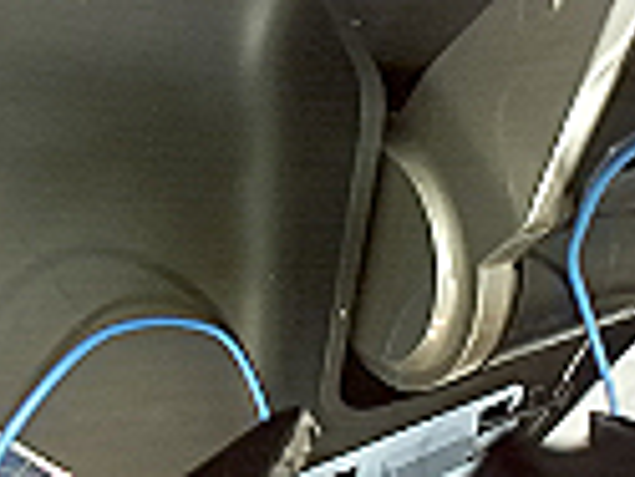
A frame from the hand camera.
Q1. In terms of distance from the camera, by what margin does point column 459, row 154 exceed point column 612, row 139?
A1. Close to 2.9 centimeters.

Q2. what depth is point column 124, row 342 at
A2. I'd estimate 19.9 centimeters.

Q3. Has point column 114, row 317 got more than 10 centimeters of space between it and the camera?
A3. Yes.

